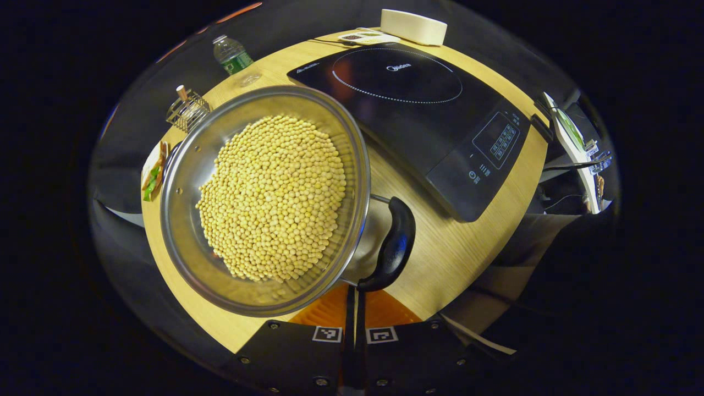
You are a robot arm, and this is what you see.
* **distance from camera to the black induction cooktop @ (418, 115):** 0.16 metres.
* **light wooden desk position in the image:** (440, 247)
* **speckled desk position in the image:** Not visible.
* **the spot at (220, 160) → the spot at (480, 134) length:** 0.34 metres.
